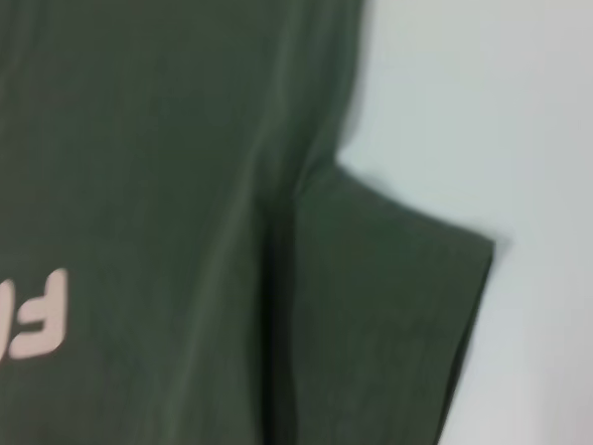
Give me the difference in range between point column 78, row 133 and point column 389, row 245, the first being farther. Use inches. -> 3.7 inches
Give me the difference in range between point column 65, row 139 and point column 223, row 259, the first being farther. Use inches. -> 3.7 inches
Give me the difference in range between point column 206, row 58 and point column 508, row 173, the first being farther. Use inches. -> 3.3 inches
